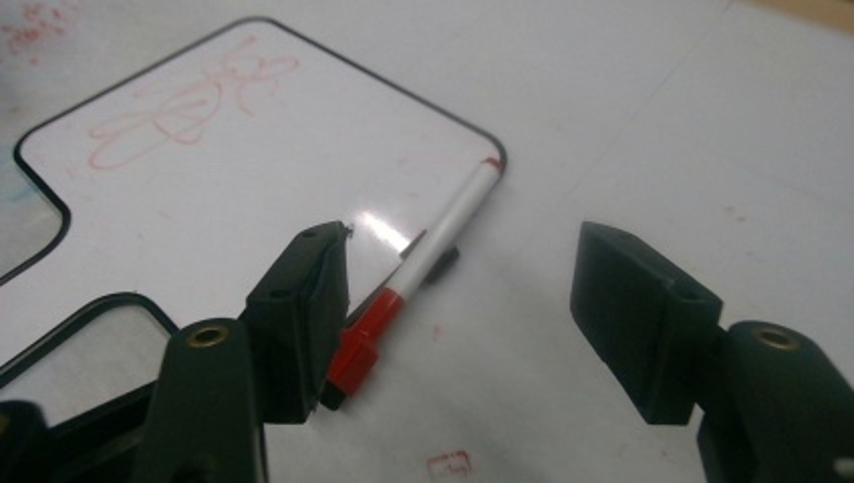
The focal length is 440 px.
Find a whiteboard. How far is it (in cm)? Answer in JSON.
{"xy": [252, 143], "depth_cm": 21.5}
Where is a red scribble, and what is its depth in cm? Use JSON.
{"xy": [190, 95], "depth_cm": 23.7}
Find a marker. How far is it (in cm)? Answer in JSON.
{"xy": [357, 357], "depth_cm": 15.2}
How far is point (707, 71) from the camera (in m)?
0.249
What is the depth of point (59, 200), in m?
0.197
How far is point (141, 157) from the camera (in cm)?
21.1
